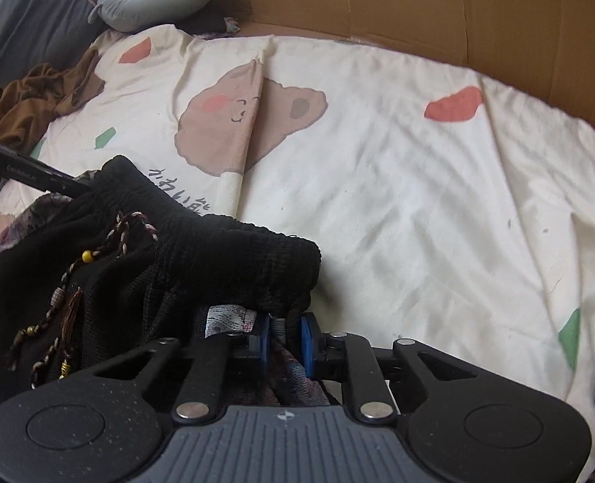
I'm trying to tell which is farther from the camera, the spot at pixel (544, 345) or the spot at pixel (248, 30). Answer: spot at pixel (248, 30)
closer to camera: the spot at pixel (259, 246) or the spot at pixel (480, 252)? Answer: spot at pixel (259, 246)
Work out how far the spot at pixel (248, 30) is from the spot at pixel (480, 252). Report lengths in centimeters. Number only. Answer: 65.2
